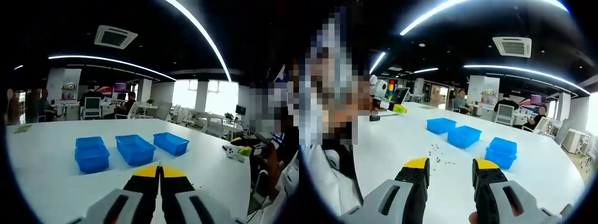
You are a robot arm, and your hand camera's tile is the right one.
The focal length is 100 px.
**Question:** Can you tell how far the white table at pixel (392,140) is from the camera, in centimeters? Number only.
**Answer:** 37.4

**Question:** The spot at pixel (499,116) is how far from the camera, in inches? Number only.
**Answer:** 95.4

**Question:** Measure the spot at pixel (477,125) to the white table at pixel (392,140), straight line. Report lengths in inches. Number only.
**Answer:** 27.5

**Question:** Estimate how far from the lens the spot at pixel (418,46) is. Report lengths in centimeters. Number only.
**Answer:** 270.1

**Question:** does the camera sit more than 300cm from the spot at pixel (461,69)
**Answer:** yep

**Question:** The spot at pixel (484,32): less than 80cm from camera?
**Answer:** nope

